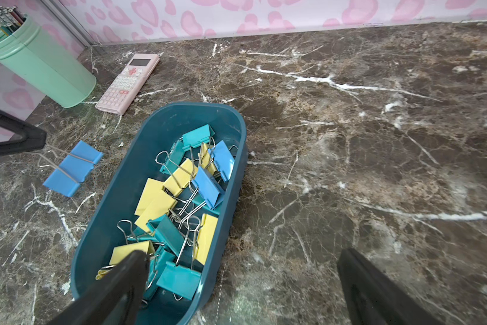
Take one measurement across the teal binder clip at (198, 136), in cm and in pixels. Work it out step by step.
Real size ≈ 5.3 cm
Edges: (183, 143), (213, 131)
Apparent size = √((213 - 183)² + (143 - 131)²) = 32 px
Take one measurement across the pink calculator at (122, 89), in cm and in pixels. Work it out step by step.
Real size ≈ 16.3 cm
Edges: (107, 112), (148, 53)
Apparent size = √((148 - 107)² + (112 - 53)²) = 72 px
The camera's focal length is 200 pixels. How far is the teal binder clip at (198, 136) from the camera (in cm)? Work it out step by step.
Distance from the camera = focal length · real size / apparent size = 200 · 5.3 / 32 = 33.1 cm
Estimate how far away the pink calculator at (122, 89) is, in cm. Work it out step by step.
Distance from the camera = focal length · real size / apparent size = 200 · 16.3 / 72 = 45.3 cm
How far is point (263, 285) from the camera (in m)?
0.222
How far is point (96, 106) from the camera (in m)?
0.441
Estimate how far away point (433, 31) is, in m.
0.318
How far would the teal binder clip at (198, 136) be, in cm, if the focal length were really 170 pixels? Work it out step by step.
Distance from the camera = focal length · real size / apparent size = 170 · 5.3 / 32 = 28.2 cm
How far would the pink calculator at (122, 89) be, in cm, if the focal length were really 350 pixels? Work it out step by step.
Distance from the camera = focal length · real size / apparent size = 350 · 16.3 / 72 = 79.2 cm
